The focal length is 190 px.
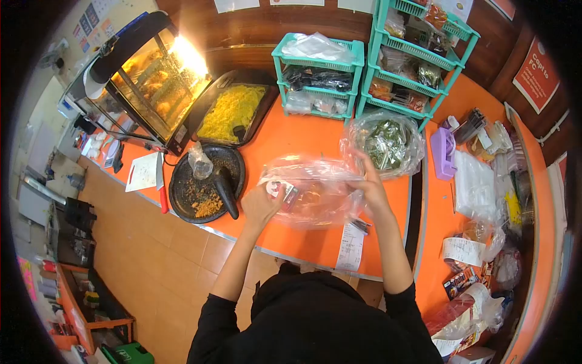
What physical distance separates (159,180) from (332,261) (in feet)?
2.825

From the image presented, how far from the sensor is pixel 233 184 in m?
0.658

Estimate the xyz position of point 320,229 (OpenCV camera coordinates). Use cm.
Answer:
(9.1, 14.2, 62.6)

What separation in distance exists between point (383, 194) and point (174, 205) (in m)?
0.708

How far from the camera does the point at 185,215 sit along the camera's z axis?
61.5 cm

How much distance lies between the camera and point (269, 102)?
815 millimetres

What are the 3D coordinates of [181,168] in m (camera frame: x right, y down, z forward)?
(-0.483, -0.085, 0.687)

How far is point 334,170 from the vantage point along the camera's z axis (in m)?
0.397

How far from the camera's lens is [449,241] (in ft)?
1.469

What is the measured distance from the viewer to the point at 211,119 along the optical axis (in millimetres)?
763

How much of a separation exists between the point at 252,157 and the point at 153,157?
59.5 cm

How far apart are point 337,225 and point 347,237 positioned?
56 mm

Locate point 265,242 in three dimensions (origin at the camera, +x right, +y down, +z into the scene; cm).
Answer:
(-10.0, 18.5, 62.0)

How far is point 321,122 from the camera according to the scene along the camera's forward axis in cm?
79.2

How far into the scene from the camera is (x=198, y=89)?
776 millimetres

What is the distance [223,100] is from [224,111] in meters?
0.084

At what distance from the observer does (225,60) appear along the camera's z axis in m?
0.750
